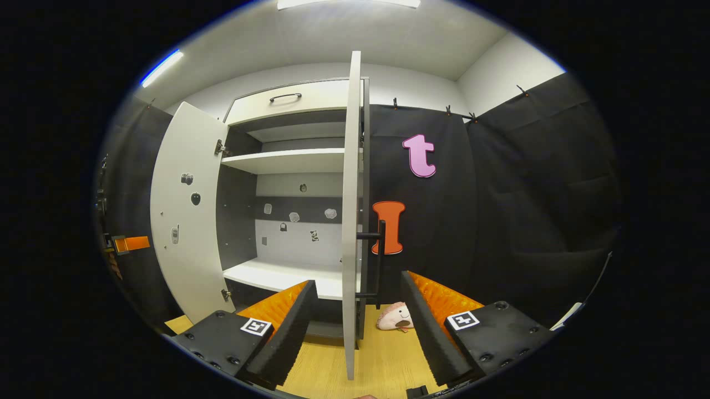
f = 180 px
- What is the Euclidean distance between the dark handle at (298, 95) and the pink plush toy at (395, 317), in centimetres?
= 100
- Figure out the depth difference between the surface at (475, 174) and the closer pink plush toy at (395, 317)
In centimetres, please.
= 25
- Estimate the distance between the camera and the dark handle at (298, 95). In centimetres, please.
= 44
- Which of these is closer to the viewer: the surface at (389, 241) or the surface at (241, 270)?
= surface at (241, 270)
